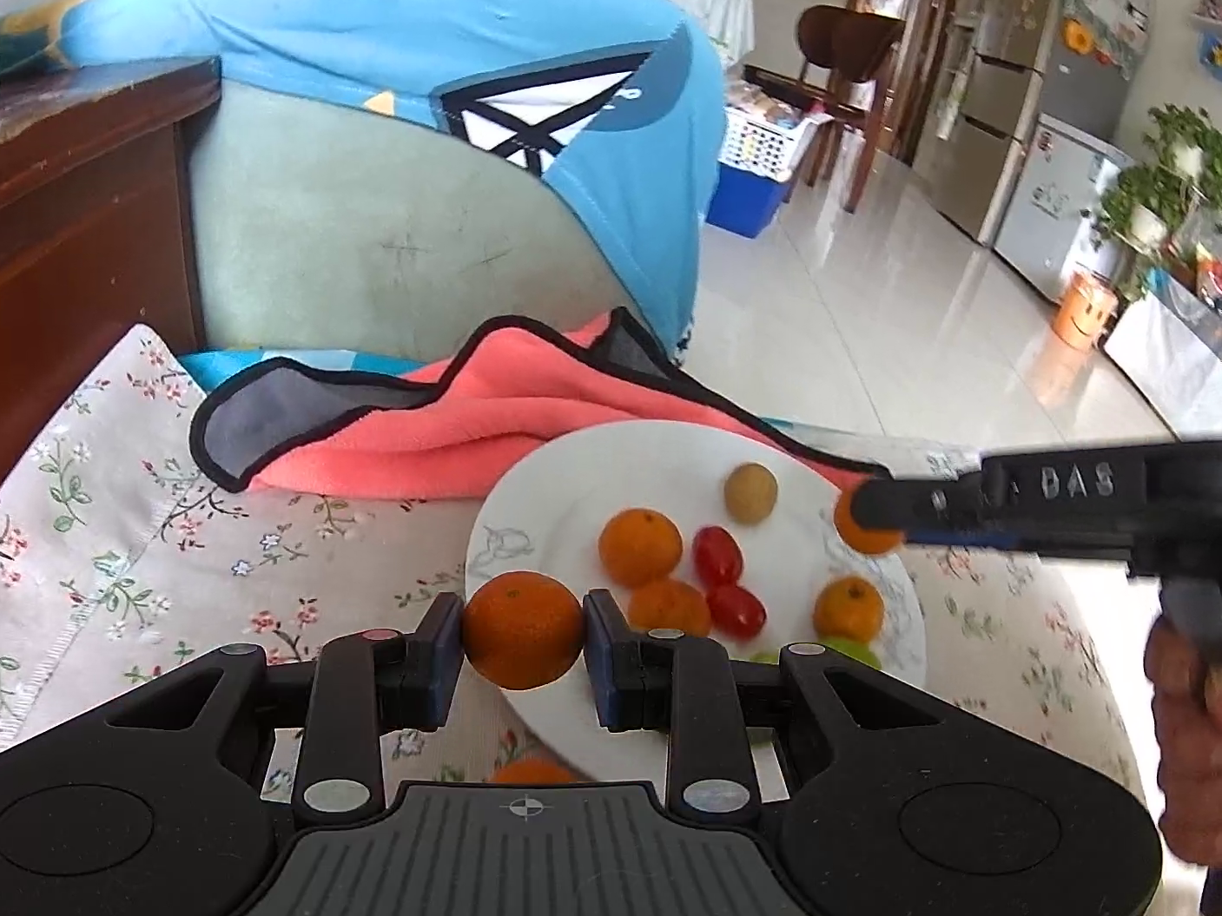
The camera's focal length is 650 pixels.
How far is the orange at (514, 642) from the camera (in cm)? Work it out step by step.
Physical span ≈ 2.6 cm
Endpoints: (490, 682), (554, 580)
Span in the image = √((554 − 490)² + (682 − 580)²) = 120 px
Depth = focal length × physical span / span in the image = 650 × 2.6 / 120 = 14.1 cm
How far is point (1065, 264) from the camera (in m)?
1.821
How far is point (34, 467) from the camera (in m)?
0.220
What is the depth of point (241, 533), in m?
0.267
